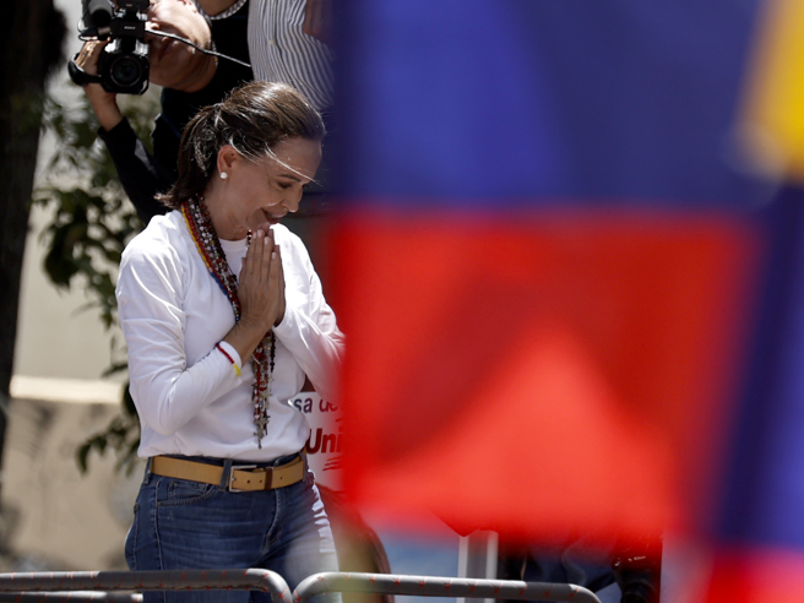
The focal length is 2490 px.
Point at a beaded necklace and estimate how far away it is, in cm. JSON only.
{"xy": [228, 288], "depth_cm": 492.4}
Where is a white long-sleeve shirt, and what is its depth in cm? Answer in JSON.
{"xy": [191, 353], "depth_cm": 489.0}
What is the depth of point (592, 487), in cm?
302.6
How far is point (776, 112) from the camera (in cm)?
293.4
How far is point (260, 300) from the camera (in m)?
4.90
